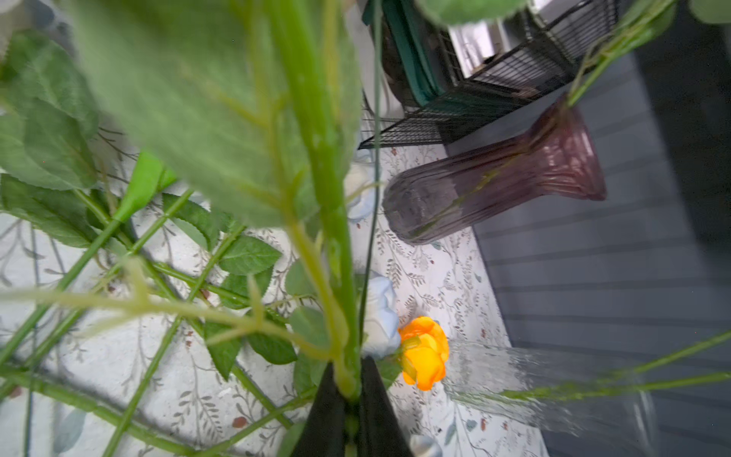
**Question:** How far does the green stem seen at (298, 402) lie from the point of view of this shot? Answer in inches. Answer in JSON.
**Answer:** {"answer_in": 8.5}

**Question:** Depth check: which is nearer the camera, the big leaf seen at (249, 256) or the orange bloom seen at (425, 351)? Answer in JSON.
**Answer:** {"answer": "big leaf"}

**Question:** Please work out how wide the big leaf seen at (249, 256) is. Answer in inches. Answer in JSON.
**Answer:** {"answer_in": 1.3}

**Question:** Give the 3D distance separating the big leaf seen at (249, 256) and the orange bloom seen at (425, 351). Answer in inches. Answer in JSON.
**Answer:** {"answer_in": 7.8}

